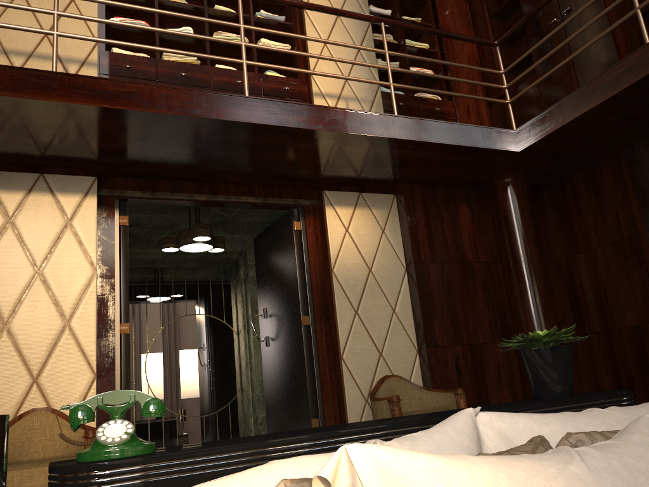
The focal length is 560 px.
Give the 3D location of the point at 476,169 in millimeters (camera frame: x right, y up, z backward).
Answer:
(1103, 537, -4086)

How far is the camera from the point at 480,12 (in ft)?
16.8

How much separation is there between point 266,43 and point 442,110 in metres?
1.56

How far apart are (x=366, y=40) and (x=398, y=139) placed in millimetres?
1505

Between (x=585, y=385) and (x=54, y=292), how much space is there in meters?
3.76

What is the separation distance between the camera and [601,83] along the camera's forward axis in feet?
10.7

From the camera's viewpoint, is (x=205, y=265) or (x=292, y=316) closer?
(x=292, y=316)

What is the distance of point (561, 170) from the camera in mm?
4293

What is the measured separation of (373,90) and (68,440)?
12.4 feet

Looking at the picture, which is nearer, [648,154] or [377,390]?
[377,390]

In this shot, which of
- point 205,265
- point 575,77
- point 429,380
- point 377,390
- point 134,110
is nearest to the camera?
point 134,110

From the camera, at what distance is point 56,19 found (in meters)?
2.82

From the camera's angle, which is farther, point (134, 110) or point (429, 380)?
point (429, 380)

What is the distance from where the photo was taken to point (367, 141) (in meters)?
3.44

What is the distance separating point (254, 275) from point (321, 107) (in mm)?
2397

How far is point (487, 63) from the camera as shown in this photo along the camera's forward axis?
16.5 feet

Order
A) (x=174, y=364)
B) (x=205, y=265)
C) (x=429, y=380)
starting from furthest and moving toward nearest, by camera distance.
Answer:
(x=205, y=265) → (x=174, y=364) → (x=429, y=380)

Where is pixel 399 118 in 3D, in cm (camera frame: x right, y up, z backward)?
(47, 78, -350)

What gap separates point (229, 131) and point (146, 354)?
8.94ft

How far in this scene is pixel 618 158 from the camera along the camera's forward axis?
13.3ft

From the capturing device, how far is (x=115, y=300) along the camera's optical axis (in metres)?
3.36

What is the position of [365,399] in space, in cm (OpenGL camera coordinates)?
(27, -102, -369)

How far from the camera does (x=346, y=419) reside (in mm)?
3625
